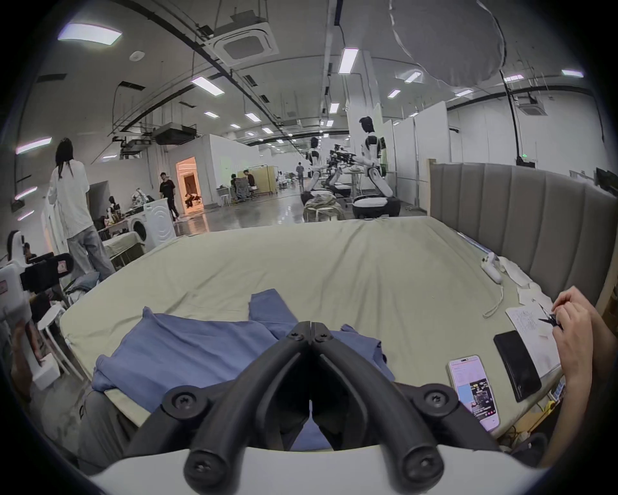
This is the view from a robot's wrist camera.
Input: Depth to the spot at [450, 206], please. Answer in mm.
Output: 775
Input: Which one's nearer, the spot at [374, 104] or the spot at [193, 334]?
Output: spot at [193, 334]
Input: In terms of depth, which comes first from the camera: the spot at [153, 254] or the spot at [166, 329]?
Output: spot at [166, 329]
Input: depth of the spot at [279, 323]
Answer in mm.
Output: 374
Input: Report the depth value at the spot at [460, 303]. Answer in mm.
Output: 334
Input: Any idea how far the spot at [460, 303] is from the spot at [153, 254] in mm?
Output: 1508
